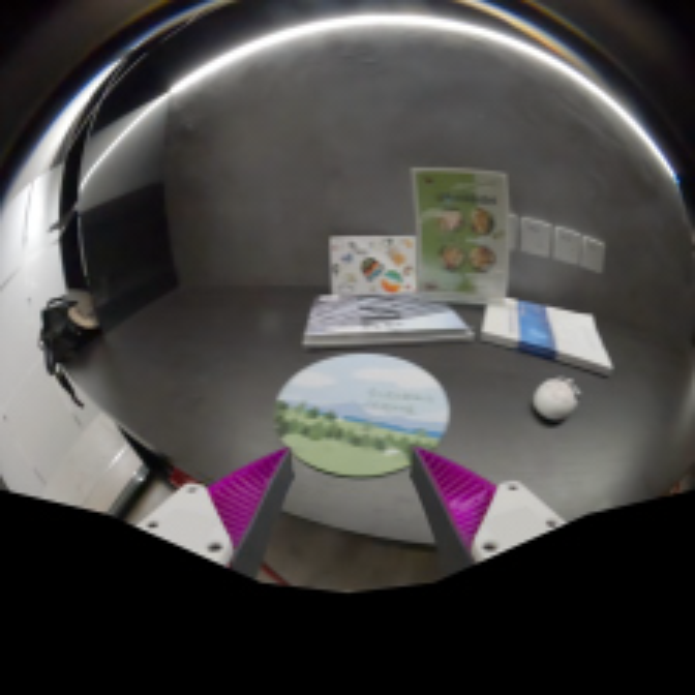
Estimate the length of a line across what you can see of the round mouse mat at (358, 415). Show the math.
True span ≈ 21.0 cm
Endpoints: (277, 415), (448, 415)
Apparent span = 448 - 277 = 171 px
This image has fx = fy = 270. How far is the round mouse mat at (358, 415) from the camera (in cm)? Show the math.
Depth = focal length × true span / apparent span = 270 × 21.0 / 171 = 33.2 cm
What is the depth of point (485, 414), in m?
0.306
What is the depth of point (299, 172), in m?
0.613
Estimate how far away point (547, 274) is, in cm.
54.6
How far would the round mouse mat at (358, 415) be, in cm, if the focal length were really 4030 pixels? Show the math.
Depth = focal length × true span / apparent span = 4030 × 21.0 / 171 = 494.9 cm
